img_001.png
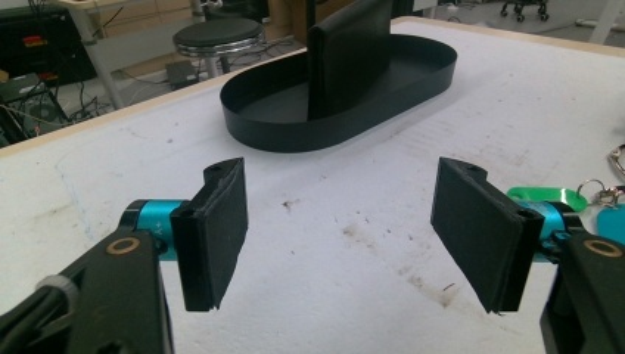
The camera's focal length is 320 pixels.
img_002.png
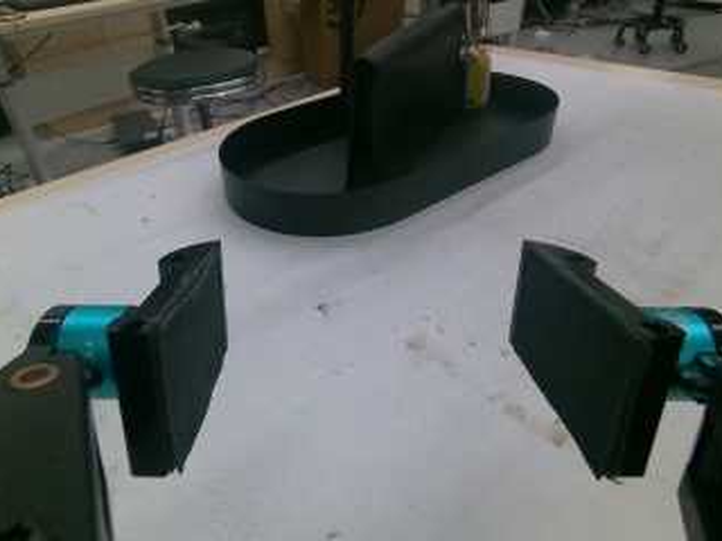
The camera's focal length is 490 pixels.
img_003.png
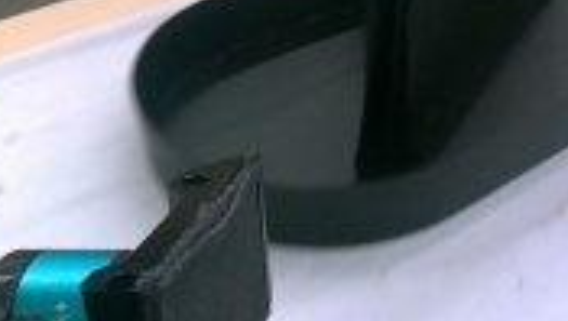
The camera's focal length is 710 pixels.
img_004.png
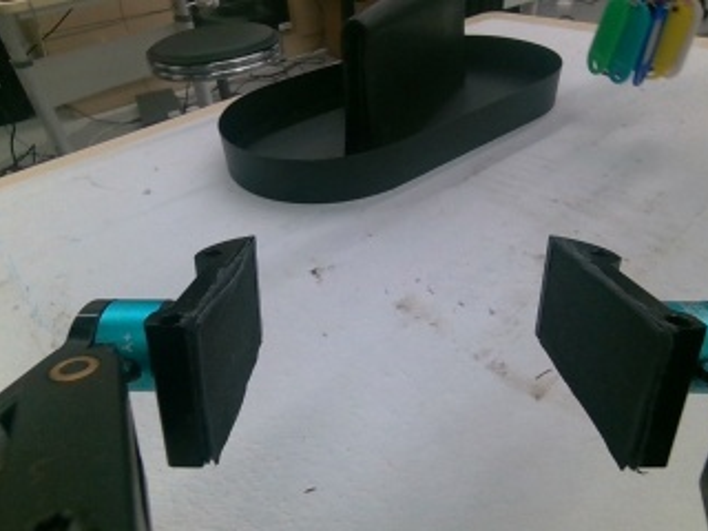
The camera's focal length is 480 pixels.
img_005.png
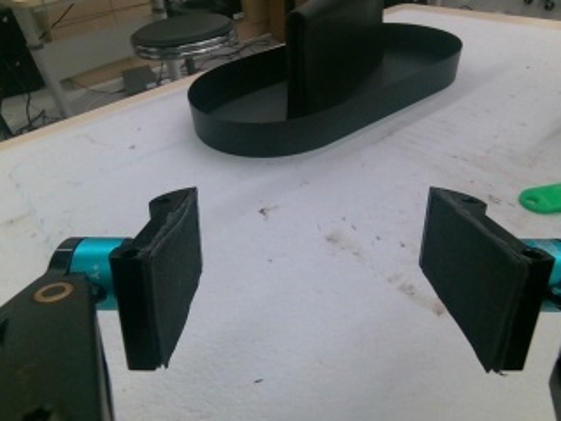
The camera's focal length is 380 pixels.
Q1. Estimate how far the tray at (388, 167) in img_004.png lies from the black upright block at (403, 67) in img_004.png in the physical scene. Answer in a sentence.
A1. The Euclidean distance from the black upright block at (403, 67) in img_004.png to the tray at (388, 167) in img_004.png measures 76 millimeters.

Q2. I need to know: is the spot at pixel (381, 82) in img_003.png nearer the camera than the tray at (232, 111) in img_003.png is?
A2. yes

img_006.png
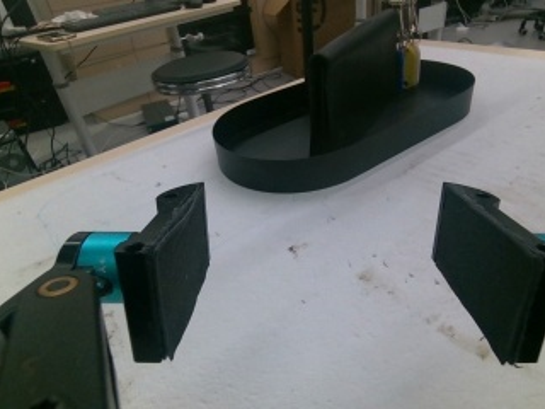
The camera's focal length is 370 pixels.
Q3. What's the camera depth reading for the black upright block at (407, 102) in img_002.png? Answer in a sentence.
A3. The black upright block at (407, 102) in img_002.png sits 328 millimeters from the camera.

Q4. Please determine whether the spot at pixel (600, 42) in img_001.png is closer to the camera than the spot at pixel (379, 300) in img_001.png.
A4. no

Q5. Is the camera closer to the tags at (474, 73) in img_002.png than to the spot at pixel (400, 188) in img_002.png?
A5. no

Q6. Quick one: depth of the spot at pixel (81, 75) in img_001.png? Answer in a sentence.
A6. The camera depth at the spot at pixel (81, 75) in img_001.png is 2090 millimeters.

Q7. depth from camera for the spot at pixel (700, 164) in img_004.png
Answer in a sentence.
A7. The spot at pixel (700, 164) in img_004.png appears at a camera distance of 299 millimeters.

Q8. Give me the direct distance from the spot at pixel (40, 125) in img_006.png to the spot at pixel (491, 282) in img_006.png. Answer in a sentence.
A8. As the crow flies, the spot at pixel (40, 125) in img_006.png to the spot at pixel (491, 282) in img_006.png is 2667 millimeters.

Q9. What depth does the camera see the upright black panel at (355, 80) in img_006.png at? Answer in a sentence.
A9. The distance between the lens and the upright black panel at (355, 80) in img_006.png is 313 millimeters.

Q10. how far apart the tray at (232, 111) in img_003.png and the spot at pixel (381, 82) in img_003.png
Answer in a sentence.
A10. The real-world distance between the tray at (232, 111) in img_003.png and the spot at pixel (381, 82) in img_003.png is approximately 93 millimeters.

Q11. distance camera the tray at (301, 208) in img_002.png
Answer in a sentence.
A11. The tray at (301, 208) in img_002.png sits 286 millimeters from the camera.

